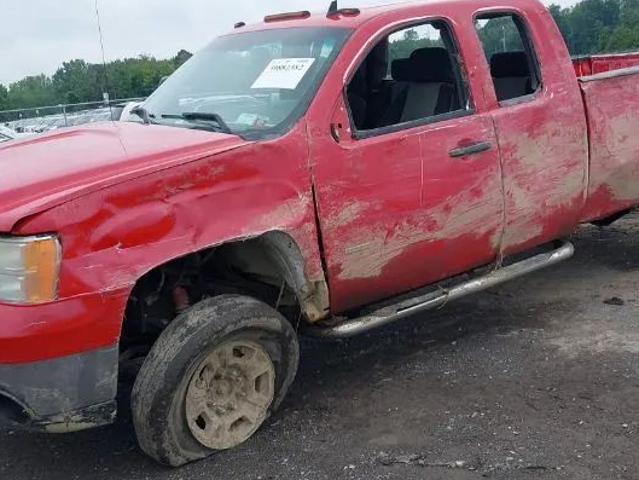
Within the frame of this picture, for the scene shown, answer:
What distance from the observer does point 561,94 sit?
16.0 ft

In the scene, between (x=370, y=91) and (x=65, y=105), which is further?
(x=65, y=105)

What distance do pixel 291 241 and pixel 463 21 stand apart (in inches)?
70.3

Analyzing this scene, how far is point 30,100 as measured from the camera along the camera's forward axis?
6118 centimetres

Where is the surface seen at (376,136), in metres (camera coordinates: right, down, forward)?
(0.29, -0.53, 4.06)

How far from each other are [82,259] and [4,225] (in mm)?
322

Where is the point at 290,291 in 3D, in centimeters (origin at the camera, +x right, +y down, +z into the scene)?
(-15, 26, 409)

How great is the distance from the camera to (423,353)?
4895 millimetres

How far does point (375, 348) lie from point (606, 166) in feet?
6.30

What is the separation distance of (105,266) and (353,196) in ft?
4.26

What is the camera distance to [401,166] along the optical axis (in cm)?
411

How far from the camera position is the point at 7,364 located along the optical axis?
10.5 ft

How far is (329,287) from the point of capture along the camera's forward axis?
4006 millimetres

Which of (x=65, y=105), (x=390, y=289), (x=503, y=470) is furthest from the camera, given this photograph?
(x=65, y=105)

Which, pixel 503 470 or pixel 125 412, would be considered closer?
pixel 503 470

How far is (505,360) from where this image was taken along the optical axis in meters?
4.66

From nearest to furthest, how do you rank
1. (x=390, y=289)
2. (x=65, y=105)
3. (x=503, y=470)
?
(x=503, y=470)
(x=390, y=289)
(x=65, y=105)

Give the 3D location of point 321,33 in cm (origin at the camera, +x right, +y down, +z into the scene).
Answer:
(1, -112, 430)

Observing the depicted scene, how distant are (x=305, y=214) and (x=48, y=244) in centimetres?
121

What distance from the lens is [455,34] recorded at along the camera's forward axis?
457 cm

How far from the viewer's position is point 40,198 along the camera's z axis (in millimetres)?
3171

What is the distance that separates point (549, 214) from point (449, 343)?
1.01m

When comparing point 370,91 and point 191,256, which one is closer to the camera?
point 191,256
